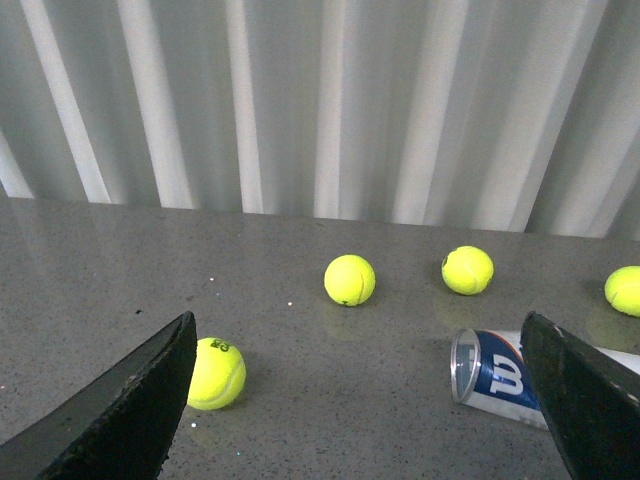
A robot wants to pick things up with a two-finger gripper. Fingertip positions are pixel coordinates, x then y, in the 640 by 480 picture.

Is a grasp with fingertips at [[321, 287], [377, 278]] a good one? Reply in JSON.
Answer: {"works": true}

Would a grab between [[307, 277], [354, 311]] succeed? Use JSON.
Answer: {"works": false, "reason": "misses"}

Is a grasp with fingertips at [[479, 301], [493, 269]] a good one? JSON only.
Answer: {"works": false, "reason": "slips"}

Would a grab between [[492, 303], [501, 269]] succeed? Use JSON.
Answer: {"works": false, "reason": "slips"}

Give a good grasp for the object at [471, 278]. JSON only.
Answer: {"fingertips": [[437, 268], [497, 278]]}

